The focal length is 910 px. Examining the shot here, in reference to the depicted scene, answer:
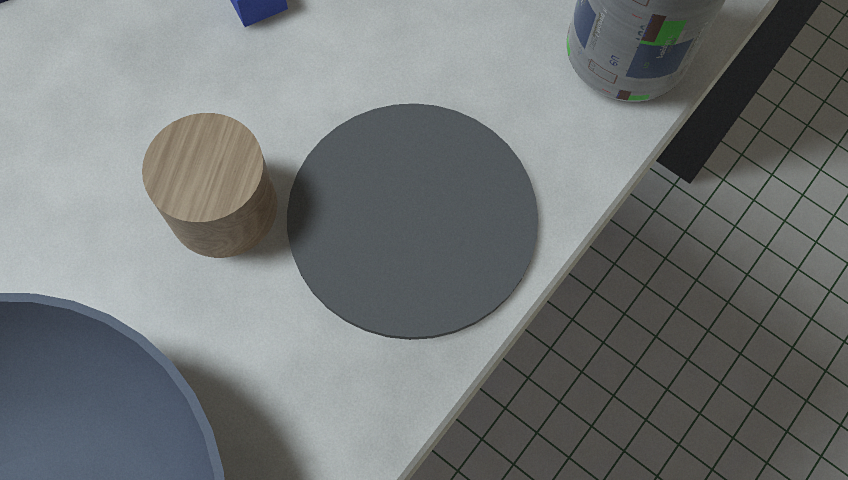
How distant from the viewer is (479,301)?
0.35m

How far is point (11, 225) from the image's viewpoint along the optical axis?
14.25 inches

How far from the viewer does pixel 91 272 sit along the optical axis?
356mm

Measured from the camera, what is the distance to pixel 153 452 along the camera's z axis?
320 mm

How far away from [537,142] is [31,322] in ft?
0.67

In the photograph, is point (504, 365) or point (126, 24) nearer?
point (126, 24)

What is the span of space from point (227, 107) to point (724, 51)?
0.21 metres

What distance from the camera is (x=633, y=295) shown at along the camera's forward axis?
4.114 ft

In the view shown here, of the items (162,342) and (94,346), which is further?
(162,342)

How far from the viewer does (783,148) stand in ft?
4.38

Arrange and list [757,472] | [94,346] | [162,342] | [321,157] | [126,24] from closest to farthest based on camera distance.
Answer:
[94,346], [162,342], [321,157], [126,24], [757,472]

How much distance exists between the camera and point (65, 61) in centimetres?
38.8

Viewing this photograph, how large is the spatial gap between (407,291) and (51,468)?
0.470 feet

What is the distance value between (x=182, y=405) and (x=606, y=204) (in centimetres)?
18.2

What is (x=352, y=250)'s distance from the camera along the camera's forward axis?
0.36 metres

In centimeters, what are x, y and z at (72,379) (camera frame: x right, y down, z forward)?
(-12.4, 4.9, 32.3)

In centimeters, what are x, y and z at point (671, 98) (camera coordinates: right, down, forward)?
(10.5, -6.0, 38.7)
